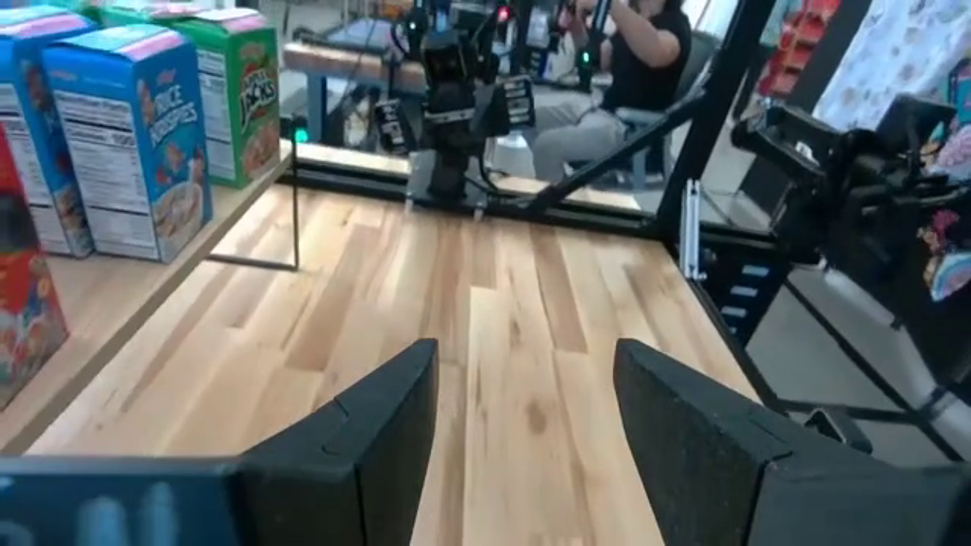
From the wrist cam's viewpoint, getting the tool on the blue cereal box located at column 123, row 70 means going up.
The distance separating the red box located at column 32, row 316 from the fingertips is 9.3 inches.
Along the gripper's pointing direction, the blue cereal box located at column 123, row 70 lies ahead of the fingertips by 6.6 inches.
The arm's lateral step to align the jaws with the blue cereal box located at column 123, row 70 is 7.6 inches left.
